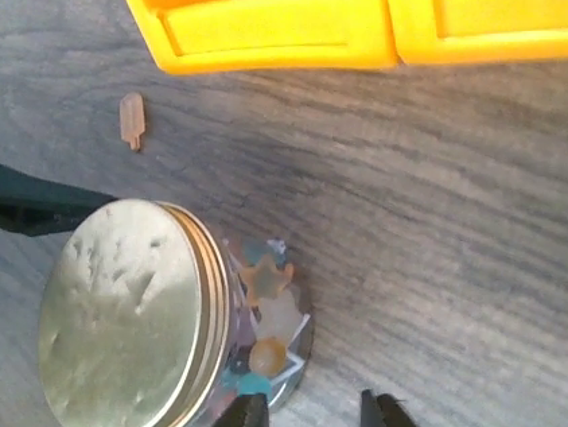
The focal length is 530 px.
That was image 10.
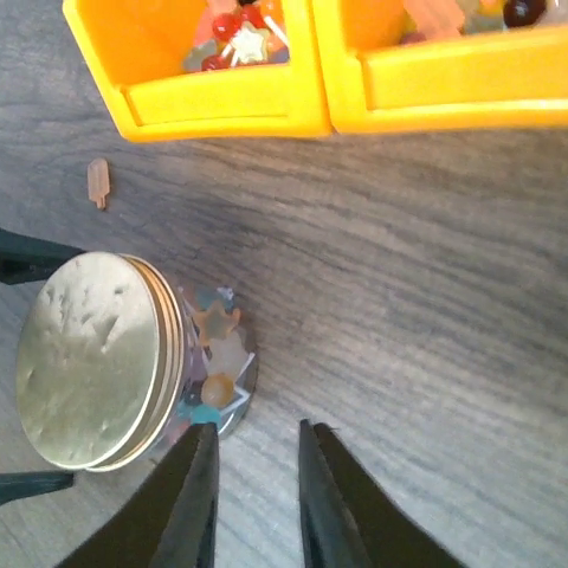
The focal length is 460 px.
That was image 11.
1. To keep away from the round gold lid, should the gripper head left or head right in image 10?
right
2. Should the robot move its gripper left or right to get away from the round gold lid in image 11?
right
